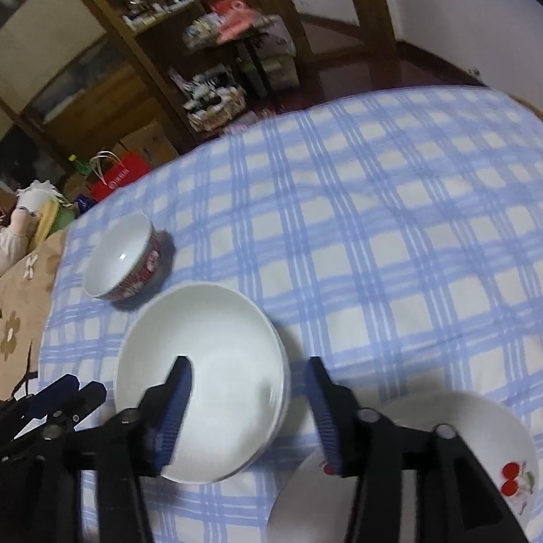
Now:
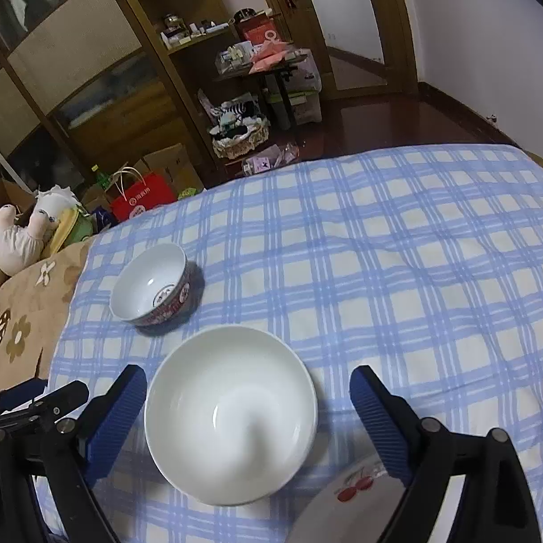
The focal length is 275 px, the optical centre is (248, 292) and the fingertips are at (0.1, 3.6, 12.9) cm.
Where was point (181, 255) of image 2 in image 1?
[147, 222]
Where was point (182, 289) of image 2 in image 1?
[149, 257]
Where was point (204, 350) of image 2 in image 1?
[169, 315]
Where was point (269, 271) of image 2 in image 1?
[237, 228]
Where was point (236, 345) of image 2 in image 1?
[199, 306]
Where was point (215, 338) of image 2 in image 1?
[176, 301]
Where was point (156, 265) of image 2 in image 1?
[125, 238]
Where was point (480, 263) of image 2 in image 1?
[468, 200]
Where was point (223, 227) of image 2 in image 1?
[191, 191]
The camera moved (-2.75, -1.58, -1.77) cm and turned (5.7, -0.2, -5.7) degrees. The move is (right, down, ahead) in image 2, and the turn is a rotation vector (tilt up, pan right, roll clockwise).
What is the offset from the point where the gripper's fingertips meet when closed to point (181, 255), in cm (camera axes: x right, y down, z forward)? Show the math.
Same point in image 1: (147, 222)
Lens distortion: too large to triangulate
Depth: about 31.9 cm
Right of the camera: about -7.9 cm
Down from the camera: about -4.5 cm
From the fingertips = (right, down, depth) - fingertips = (-7.9, -4.5, 31.9) - (0.1, 3.6, 12.9) = (-8.0, -8.1, 19.0) cm
Is that point where the fingertips would close? no
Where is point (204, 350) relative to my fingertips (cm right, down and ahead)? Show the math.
Same point in image 1: (169, 315)
Lens distortion: small
Without the rotation = (169, 315) rotated by (-5.7, 0.2, 5.7) degrees = (166, 335)
Disparity in x = 166 - 204 = -38 px
Pixels from centre = 166 - 248 = -82 px
Depth = (focal length * move right - pixels from centre * move ahead) / disparity = (275 * (-2.75) - (-82) * (-1.77)) / (-38) = (-756.25 - 145.14) / (-38) = -901.39 / (-38) = 23.7 cm
Right of the camera = (x - centre x) * depth / focal length = (204 - 248) * 23.7 / 275 = -3.8 cm
Down from the camera = (y - centre y) * depth / focal length = (350 - 292) * 23.7 / 275 = 5.0 cm
From the fingertips = (right, down, depth) - fingertips = (-3.8, 5.0, 23.7) - (0.1, 3.6, 12.9) = (-3.9, 1.4, 10.8) cm
Is that point where the fingertips would close? no
